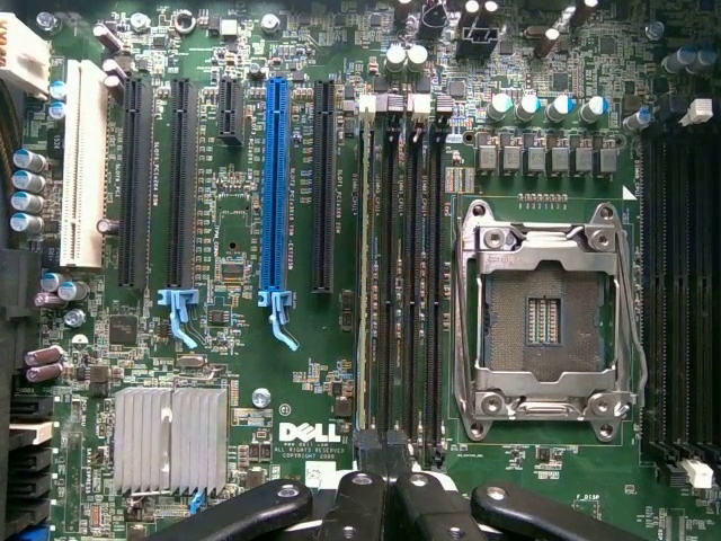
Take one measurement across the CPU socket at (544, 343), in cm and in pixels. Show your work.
Physical span ≈ 8.4 cm
Edges: (544, 420), (546, 224)
Span in the image = √((546 − 544)² + (420 − 224)²) = 196 px
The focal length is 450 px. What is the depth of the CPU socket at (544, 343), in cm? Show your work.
Depth = focal length × physical span / span in the image = 450 × 8.4 / 196 = 19.3 cm
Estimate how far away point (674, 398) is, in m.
0.189
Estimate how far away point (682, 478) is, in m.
0.176
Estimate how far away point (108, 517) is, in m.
0.191
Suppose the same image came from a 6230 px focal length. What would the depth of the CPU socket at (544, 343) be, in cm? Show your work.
Depth = focal length × physical span / span in the image = 6230 × 8.4 / 196 = 267.0 cm
